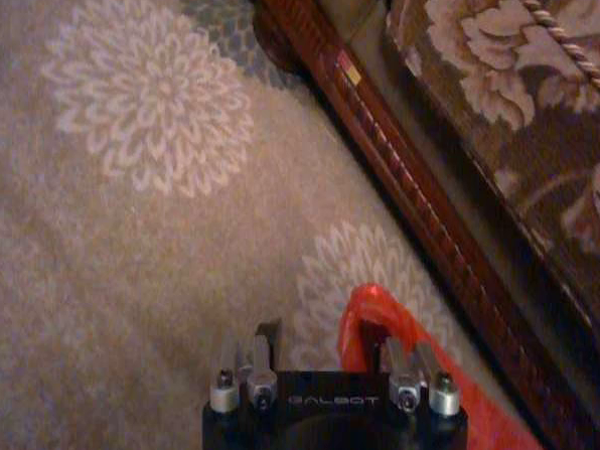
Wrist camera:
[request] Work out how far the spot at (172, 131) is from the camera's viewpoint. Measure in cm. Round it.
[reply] Estimated at 55 centimetres.
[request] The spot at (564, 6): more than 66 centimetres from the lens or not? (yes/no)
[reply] No
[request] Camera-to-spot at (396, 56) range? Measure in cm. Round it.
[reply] Close to 58 centimetres.
